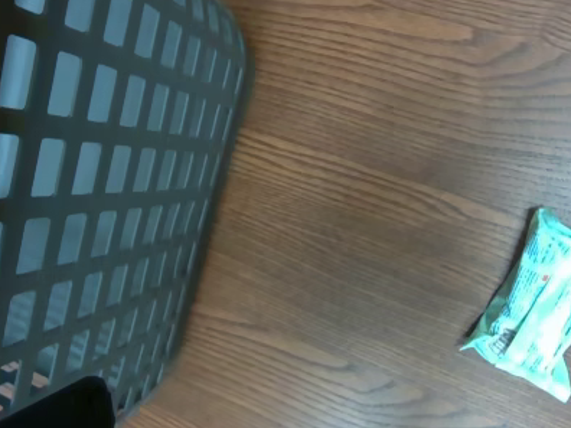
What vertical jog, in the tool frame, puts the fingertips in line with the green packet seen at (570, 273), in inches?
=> The up/down move of the end effector in its own frame that lines it up with the green packet seen at (570, 273) is 3.9 inches down.
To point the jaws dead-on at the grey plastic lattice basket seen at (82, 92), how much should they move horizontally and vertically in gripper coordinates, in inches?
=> Shift 4.6 inches to the left and 1.6 inches up.
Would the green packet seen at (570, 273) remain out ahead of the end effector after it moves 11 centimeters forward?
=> Yes
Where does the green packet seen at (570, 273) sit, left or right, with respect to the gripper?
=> The answer is right.
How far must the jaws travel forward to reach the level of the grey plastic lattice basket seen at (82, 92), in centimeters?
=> About 14.1 centimeters.
